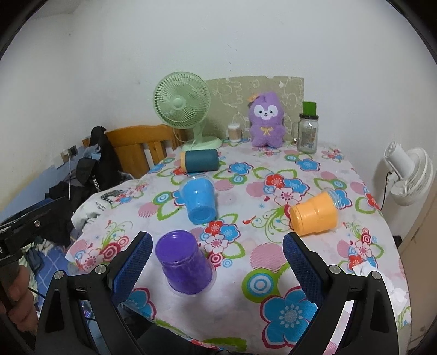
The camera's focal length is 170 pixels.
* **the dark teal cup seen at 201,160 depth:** 19 in
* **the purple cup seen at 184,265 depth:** 7 in
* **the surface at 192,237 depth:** 8 in
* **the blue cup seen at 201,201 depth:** 12 in
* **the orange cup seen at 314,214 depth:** 9 in
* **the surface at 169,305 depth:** 7 in
